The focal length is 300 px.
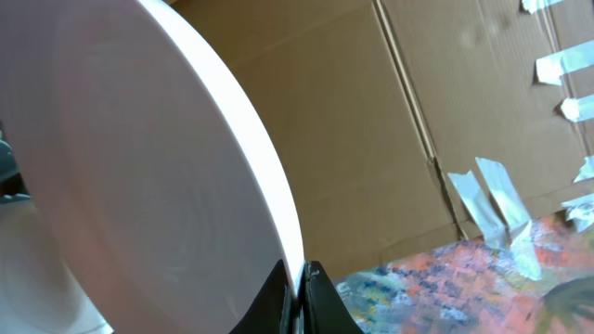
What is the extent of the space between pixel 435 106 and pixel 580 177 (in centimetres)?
33.7

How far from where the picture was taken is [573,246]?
651mm

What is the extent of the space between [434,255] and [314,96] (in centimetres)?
46.4

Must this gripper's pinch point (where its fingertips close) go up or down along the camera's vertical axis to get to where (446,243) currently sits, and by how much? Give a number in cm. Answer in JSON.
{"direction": "down", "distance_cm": 14.0}

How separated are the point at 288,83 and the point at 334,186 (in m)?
0.258

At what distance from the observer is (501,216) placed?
0.668 m

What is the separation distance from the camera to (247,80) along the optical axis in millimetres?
699

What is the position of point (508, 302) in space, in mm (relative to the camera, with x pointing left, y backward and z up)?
(-490, -692, -314)

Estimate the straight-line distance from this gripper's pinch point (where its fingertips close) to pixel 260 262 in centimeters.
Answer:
1.9

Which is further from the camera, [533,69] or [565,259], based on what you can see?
[565,259]

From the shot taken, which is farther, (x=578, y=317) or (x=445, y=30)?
(x=578, y=317)

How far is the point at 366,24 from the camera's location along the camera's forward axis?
638mm

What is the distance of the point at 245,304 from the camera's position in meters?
0.121

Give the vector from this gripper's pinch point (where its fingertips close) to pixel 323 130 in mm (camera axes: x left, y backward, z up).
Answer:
(-61, -595, 119)

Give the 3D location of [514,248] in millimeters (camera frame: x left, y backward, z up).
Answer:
(-488, -670, -181)

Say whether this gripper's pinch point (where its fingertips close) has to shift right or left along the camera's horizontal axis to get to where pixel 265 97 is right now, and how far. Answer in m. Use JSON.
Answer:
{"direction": "left", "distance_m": 0.072}

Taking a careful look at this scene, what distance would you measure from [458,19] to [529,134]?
0.283 meters

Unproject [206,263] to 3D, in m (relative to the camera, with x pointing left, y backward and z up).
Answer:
(0.039, -0.128, -0.041)

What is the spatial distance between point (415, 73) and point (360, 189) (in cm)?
27.9

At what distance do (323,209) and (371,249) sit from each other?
0.149m

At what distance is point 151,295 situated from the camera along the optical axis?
150 mm

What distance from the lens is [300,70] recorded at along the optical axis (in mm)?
677

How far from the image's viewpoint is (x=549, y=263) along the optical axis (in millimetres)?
664

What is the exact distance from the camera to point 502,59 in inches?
24.08
